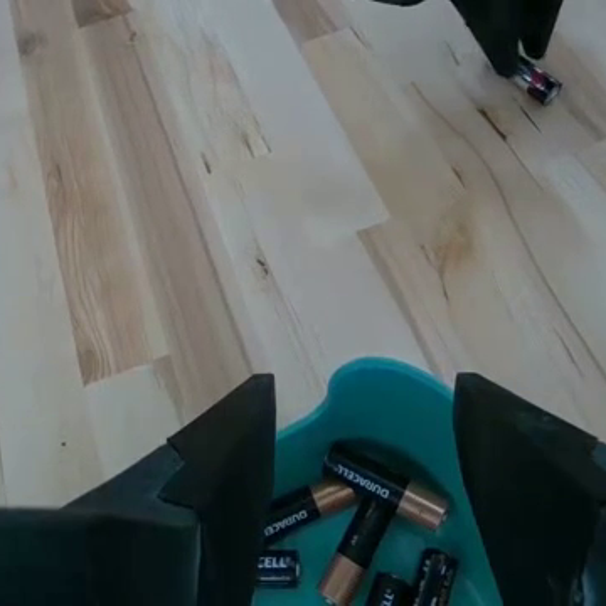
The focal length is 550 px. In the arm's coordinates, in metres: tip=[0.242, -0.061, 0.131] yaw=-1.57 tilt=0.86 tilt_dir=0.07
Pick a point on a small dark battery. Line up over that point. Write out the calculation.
Small dark battery: pixel (276, 563)
Spot straight below the gripper: (363, 498)
Gap right in the picture ≈ -0.035 m
Gap up in the picture ≈ -0.023 m
Picture right, in the arm's axes = (cos(yaw), sin(yaw)) = (cos(-1.57), sin(-1.57)) = (0.001, -1.000)
Picture up, in the arm's axes = (-sin(yaw), cos(yaw)) = (1.000, 0.001)
Move = gap right × picture right + gap up × picture up = -0.035 × (0.001, -1.000) + (-0.023) × (1.000, 0.001) = (-0.023, 0.035) m
Target = tip + move = (0.242, -0.061) + (-0.023, 0.035) = (0.219, -0.026) m
Length of the move = √((-0.023)² + 0.035²) = 0.042 m
Lined up before moving (within 0.02 m)? 0.042 ≥ 0.02, so no
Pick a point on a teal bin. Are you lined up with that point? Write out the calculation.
Teal bin: pixel (386, 406)
Spot straight below the gripper: (363, 498)
Gap right in the picture ≈ 0.009 m
Gap up in the picture ≈ 0.025 m
Picture right, in the arm's axes = (cos(yaw), sin(yaw)) = (cos(-1.57), sin(-1.57)) = (0.001, -1.000)
Picture up, in the arm's axes = (-sin(yaw), cos(yaw)) = (1.000, 0.001)
Move = gap right × picture right + gap up × picture up = 0.009 × (0.001, -1.000) + 0.025 × (1.000, 0.001) = (0.025, -0.009) m
Target = tip + move = (0.242, -0.061) + (0.025, -0.009) = (0.267, -0.070) m
Length of the move = √(0.025² + (-0.009)²) = 0.027 m
Lined up (within 0.02 m)? 0.027 ≥ 0.02, so no
